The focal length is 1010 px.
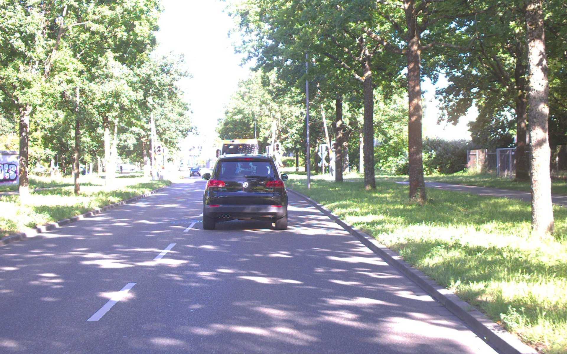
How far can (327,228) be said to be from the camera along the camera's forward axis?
22259 mm

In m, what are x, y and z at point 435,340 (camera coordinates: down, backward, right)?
(1.42, -8.64, 1.31)

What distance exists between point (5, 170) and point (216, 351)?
211ft

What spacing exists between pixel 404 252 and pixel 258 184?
592 centimetres

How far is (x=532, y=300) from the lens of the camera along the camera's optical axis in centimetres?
943

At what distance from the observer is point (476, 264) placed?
12733 mm

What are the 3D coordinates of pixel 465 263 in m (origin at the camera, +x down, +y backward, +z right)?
(1.15, -13.02, 2.37)

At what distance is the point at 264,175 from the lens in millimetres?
20896

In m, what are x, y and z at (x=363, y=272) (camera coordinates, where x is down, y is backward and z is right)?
(1.34, -13.73, 1.11)

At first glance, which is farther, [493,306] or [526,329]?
[493,306]

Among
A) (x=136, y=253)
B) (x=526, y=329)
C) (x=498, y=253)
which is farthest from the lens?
(x=136, y=253)

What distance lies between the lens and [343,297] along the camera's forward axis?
1127cm

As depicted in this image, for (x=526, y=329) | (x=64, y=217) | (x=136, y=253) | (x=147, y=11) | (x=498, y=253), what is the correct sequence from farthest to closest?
(x=147, y=11) → (x=64, y=217) → (x=136, y=253) → (x=498, y=253) → (x=526, y=329)

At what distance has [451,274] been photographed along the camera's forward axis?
457 inches

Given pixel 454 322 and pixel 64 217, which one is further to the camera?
pixel 64 217

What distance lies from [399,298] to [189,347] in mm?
3576

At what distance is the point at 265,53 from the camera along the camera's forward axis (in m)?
38.7

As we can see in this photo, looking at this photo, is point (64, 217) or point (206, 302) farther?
point (64, 217)

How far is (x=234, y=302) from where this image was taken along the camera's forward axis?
10803 mm

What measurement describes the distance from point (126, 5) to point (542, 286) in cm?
2607

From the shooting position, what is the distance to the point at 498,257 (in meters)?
13.8

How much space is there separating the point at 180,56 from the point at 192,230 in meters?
34.8

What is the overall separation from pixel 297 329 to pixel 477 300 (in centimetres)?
208
